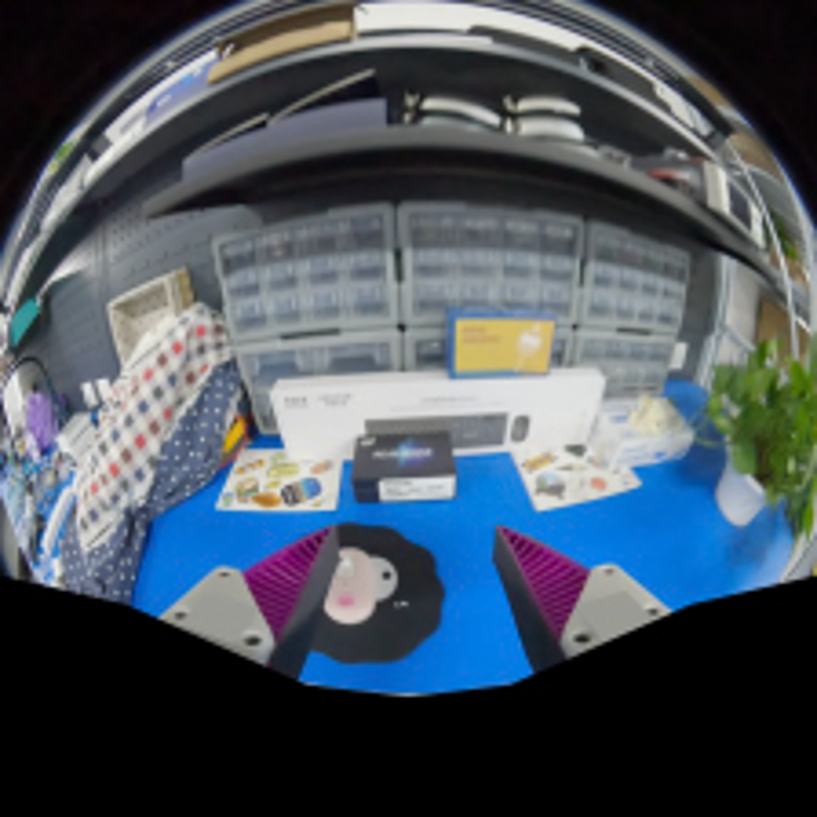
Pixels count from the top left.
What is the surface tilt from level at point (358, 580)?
About 12°
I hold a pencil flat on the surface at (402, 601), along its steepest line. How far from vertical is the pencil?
About 89°
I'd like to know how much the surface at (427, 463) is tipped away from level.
About 3°
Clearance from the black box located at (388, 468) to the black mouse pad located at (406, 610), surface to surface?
About 3.8 centimeters
